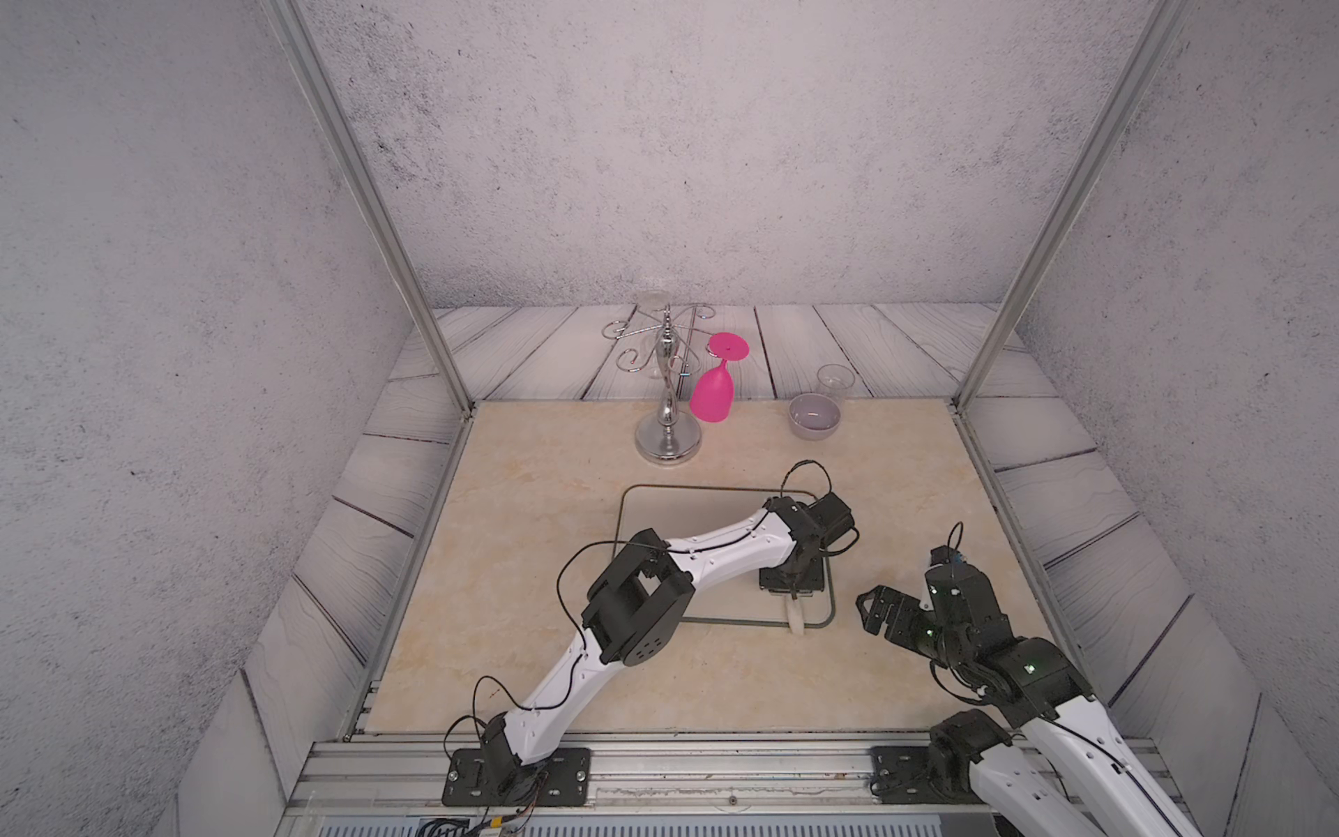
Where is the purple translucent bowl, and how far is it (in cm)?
(813, 416), 116.7 cm
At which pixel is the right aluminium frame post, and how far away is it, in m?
(1089, 188), 0.875 m
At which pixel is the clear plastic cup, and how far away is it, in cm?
(837, 379), 121.7 cm
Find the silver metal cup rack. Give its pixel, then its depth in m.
(670, 435), 1.152 m
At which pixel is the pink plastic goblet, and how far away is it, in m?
(712, 400), 1.035 m
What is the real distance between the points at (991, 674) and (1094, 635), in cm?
51.8
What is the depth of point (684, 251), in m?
0.997
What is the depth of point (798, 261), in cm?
101.0
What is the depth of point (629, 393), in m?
1.255
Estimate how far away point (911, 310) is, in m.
1.092
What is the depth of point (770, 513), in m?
0.684
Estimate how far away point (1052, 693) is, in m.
0.509
